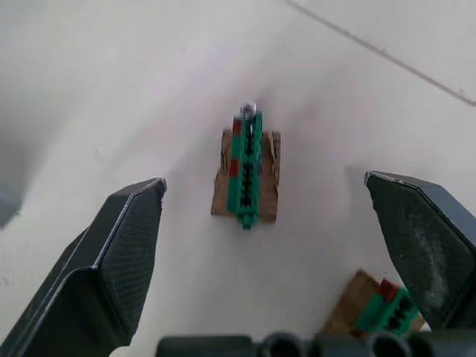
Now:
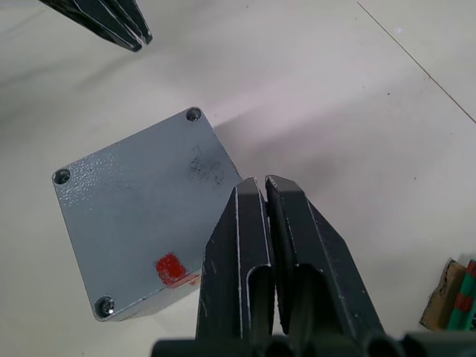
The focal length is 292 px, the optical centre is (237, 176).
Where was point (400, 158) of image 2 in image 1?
[150, 50]
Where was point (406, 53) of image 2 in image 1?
out of view
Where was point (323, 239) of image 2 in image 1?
on the gripper
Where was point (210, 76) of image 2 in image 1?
out of view
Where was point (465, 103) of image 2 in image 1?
out of view
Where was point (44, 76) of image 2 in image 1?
out of view
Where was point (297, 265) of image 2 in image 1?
on the gripper
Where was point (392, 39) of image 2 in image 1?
out of view
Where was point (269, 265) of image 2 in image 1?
on the gripper
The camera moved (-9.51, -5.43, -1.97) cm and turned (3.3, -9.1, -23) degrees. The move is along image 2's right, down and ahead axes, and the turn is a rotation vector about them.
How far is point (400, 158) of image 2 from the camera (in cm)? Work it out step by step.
Same point in image 1: (150, 50)
Lens distortion: small
With the camera's turn undone = (150, 50) rotated by (-3.3, 9.1, 23) degrees = (249, 58)
Shift in x = 249 − 400 = -151 px
Pixels from centre = 249 − 237 = 12 px
Depth = (focal length × move right − pixels from centre × move ahead) ÷ shift = (292 × (-9.51) − 12 × (-1.97)) ÷ (-151) = (-2776.92 − (-23.64)) ÷ (-151) = -2753.28 ÷ (-151) = 18.2 cm
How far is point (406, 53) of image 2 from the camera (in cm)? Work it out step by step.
Same point in image 1: out of view, so can't triangulate
Depth ≈ 21.4 cm
